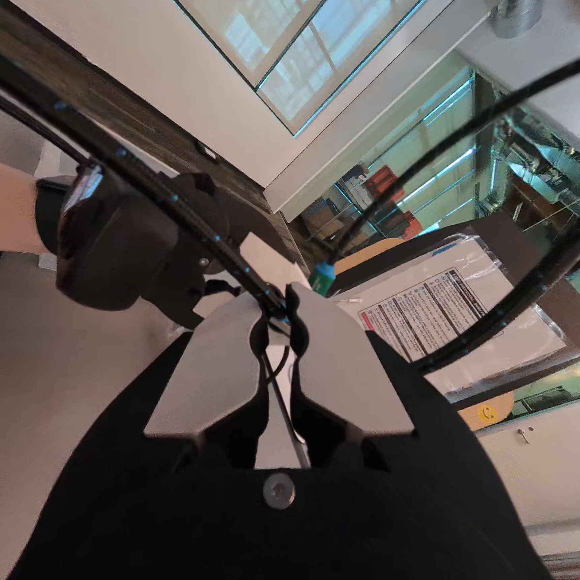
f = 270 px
- Distance of the bagged printed sheet at (449, 311) relative to the spot at (56, 52)? Answer in a sentence.
- A straight line from the spot at (56, 52) to the bagged printed sheet at (449, 311) would be 2.86 m long.
- how far away is the bagged printed sheet at (449, 311) from the camera in this shot
Answer in a sentence.
- The depth of the bagged printed sheet at (449, 311) is 0.45 m.
- For the spot at (393, 228) and the spot at (56, 52), whose distance to the camera is larger? Answer in a sentence.
- Of the pair the spot at (393, 228) and the spot at (56, 52), the one farther out is the spot at (393, 228).
- Estimate the camera's range to the spot at (270, 117). Answer in a sentence.
- Relative to the camera, the spot at (270, 117) sits at a depth of 2.99 m.
- Is the spot at (447, 417) out past 0.05 m from the camera?
- yes
- nearer the camera? the spot at (286, 34) or the spot at (509, 263)
Answer in a sentence.
- Of the spot at (286, 34) and the spot at (509, 263), the camera is closer to the spot at (509, 263).
- Along the viewing direction, how far away is the spot at (286, 57)? Answer in a sentence.
- Seen from the camera, the spot at (286, 57) lies at a depth of 2.65 m.
- What is the distance between the spot at (286, 57) and the spot at (270, 117), measured point to point? Answer in a sentence.
- The spot at (270, 117) lies at a distance from the spot at (286, 57) of about 0.51 m.
